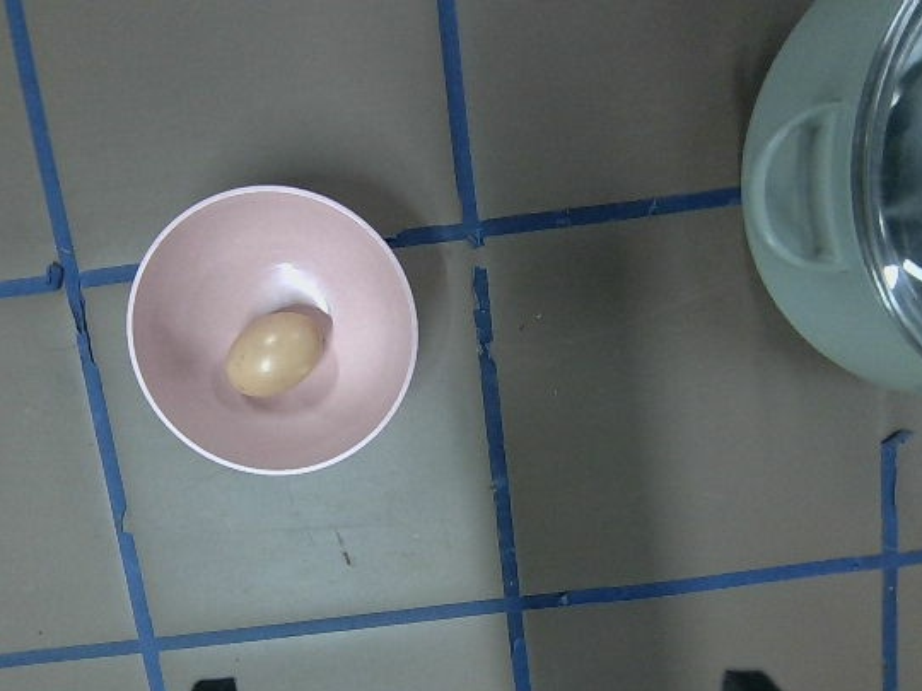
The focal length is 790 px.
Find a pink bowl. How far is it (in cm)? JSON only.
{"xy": [255, 251], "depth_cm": 44.8}
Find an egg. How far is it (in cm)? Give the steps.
Position in the image: (277, 350)
Edge pixels: (238, 389), (309, 318)
Span in pixels = √((309 − 238)² + (389 − 318)²) = 100 px
Physical span ≈ 5.6 cm
Distance = focal length × physical span ÷ span in pixels = 790 × 5.6 ÷ 100 = 44.2 cm
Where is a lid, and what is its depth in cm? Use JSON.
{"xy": [904, 154], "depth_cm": 40.5}
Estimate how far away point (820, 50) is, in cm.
35.3
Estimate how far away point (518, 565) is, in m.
0.50
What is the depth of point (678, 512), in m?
0.49
